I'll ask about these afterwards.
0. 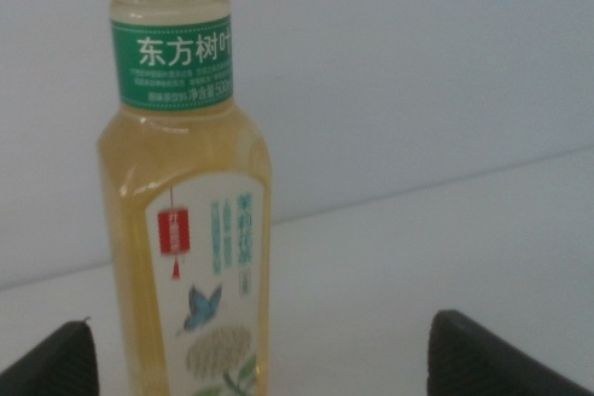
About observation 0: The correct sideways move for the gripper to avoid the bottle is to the right.
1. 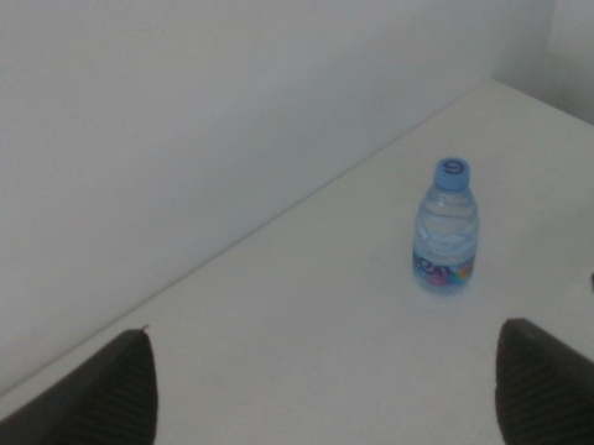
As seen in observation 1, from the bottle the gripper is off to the left.
